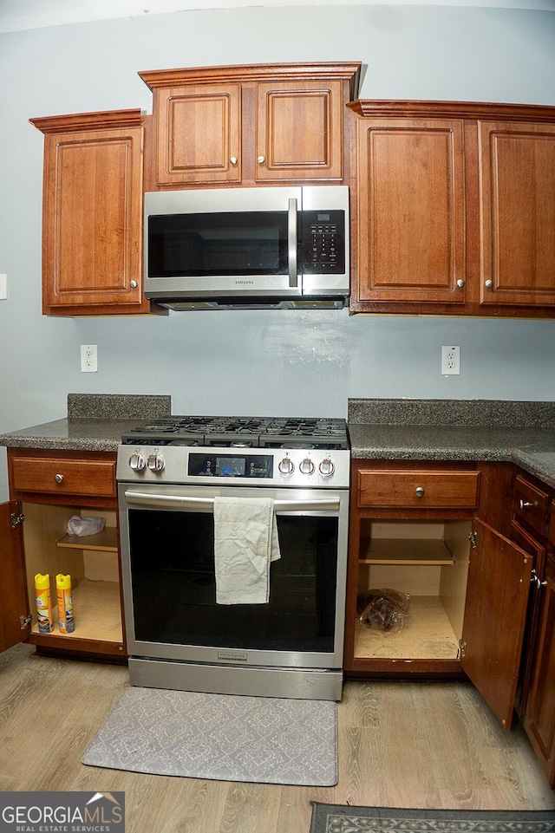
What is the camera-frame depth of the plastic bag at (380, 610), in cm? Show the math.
Edges: (356, 609), (408, 609)
True size across the line of sight ≈ 20.9 cm
Size in pixels = 408 − 356 = 52 px
Focal length ≈ 490 px
Depth = focal length × true size / size in pixels = 490 × 20.9 / 52 = 196.9 cm
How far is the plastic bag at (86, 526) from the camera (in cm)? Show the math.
Edges: (66, 525), (104, 527)
True size across the line of sight ≈ 16.6 cm
Size in pixels = √((104 − 66)² + (527 − 525)²) = 38 px
Depth = focal length × true size / size in pixels = 490 × 16.6 / 38 = 214.1 cm
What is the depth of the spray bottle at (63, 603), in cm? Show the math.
Edges: (62, 573), (67, 634)
True size across the line of sight ≈ 23.0 cm
Size in pixels = √((67 − 62)² + (634 − 573)²) = 61 px
Depth = focal length × true size / size in pixels = 490 × 23.0 / 61 = 184.8 cm
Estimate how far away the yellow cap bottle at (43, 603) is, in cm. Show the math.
Edges: (41, 573), (45, 633)
True size across the line of sight ≈ 22.8 cm
Size in pixels = √((45 − 41)² + (633 − 573)²) = 60 px
Depth = focal length × true size / size in pixels = 490 × 22.8 / 60 = 186.2 cm
